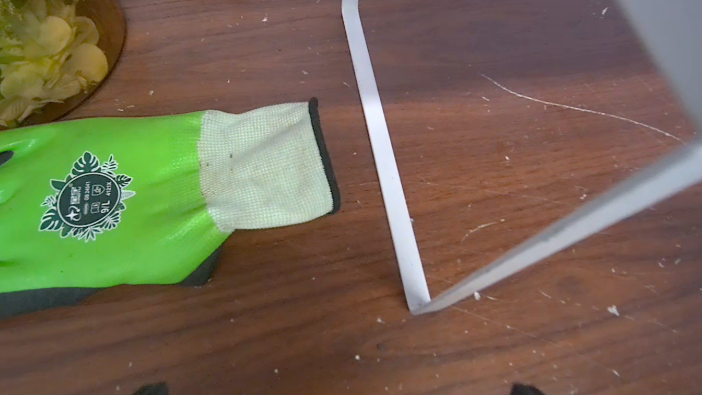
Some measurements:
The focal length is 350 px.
wrist-cam vertical offset from the tool axis to the green glove at [46, 207]	0.003 meters up
required lateral move for the green glove at [46, 207]	left
fingertips to the green glove at [46, 207] along approach axis	0.089 meters
